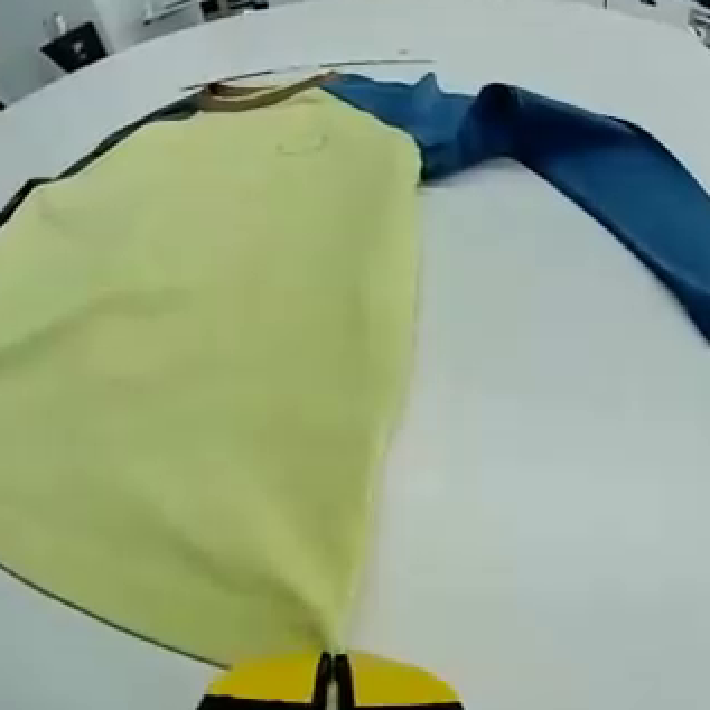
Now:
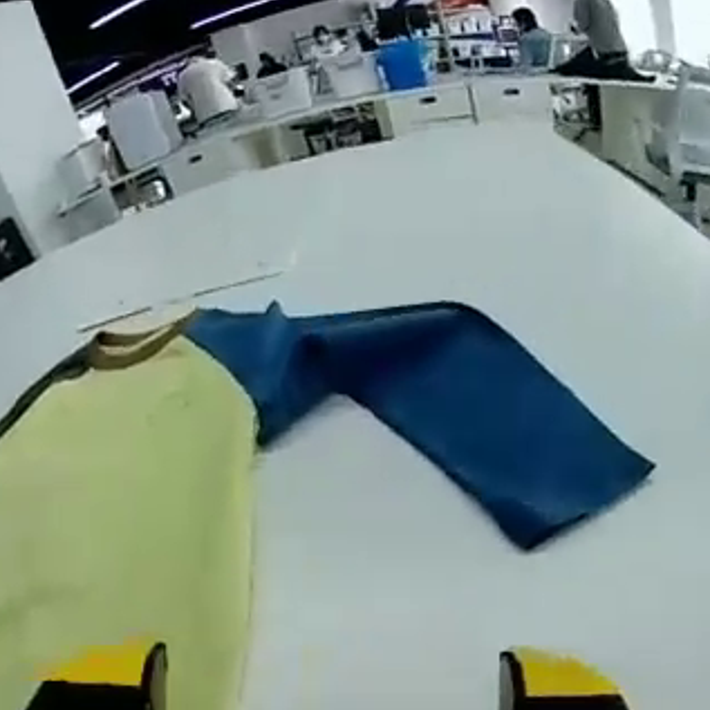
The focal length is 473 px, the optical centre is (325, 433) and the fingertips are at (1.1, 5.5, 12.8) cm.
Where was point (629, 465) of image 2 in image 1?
out of view
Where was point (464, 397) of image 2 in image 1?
[646, 195]
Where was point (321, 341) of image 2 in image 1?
[510, 94]
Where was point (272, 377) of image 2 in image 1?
[433, 128]
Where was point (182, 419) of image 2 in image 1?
[322, 151]
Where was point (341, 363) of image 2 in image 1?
[525, 124]
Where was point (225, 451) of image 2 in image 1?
[380, 178]
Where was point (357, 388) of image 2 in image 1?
[530, 157]
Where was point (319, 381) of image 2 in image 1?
[498, 134]
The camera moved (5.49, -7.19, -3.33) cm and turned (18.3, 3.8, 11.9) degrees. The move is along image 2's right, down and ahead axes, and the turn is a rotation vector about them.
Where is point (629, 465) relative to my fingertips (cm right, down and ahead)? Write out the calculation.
Match in image 1: out of view, so can't triangulate
Depth: about 20.5 cm
Right of the camera: about 15.5 cm
Down from the camera: about 1.6 cm
From the fingertips = (right, down, depth) - fingertips = (15.5, 1.6, 20.5) - (1.1, 5.5, 12.8) = (14.4, -3.9, 7.7) cm
Would closing now pinch that exact spot? no
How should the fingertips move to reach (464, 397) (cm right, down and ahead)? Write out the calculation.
Match in image 1: (646, 195)
Lens distortion: too large to triangulate
Depth: about 27.3 cm
Right of the camera: about 8.3 cm
Down from the camera: about -2.1 cm
From the fingertips = (right, down, depth) - fingertips = (8.3, -2.1, 27.3) - (1.1, 5.5, 12.8) = (7.2, -7.6, 14.5) cm
Would closing now pinch that exact spot? no
